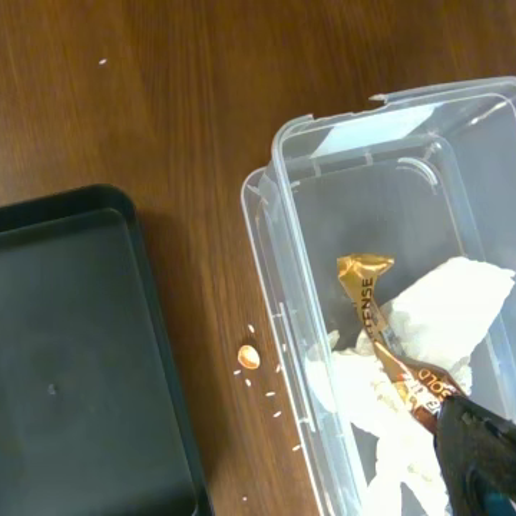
Query: If the right half of the photo were blacked out, could you still see the gold wrapper seen at <424, 384>?
A) no
B) yes
Result: A)
Query: If I push the gold wrapper seen at <424, 384> from its left side, will it move away from the centre or toward the centre of the photo?
A) away from the centre
B) toward the centre
Result: A)
Query: If the image centre were the origin and the x-axis pointed left, would the black tray seen at <10, 293>'s x value be positive or negative?
A) positive
B) negative
Result: A)
